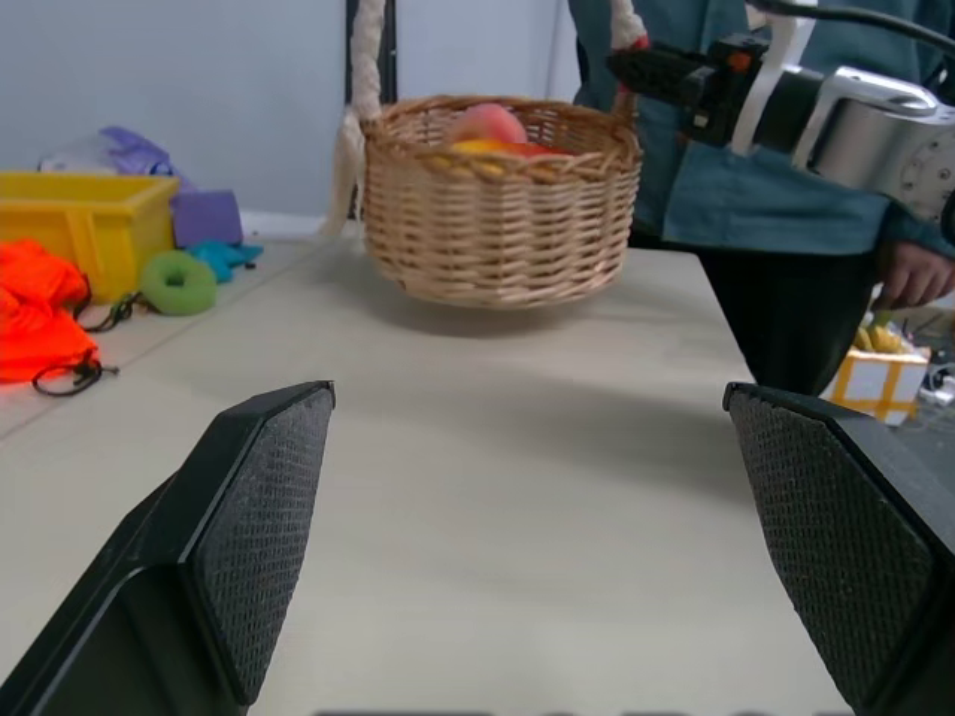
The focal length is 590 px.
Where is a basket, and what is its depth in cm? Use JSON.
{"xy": [500, 224], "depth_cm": 35.1}
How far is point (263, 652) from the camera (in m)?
0.072
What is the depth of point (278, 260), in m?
0.561
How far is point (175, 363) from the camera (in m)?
0.365
